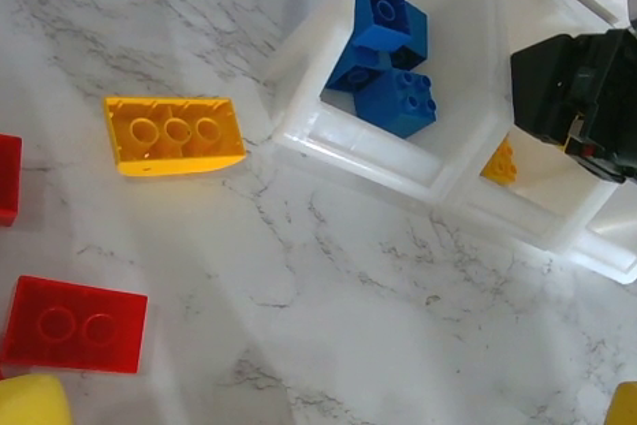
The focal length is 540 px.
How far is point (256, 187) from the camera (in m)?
0.29
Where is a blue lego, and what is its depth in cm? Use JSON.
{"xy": [395, 101], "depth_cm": 32.4}
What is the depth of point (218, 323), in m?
0.26
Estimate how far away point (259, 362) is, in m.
0.27
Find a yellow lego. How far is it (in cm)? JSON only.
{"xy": [161, 135], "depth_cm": 24.8}
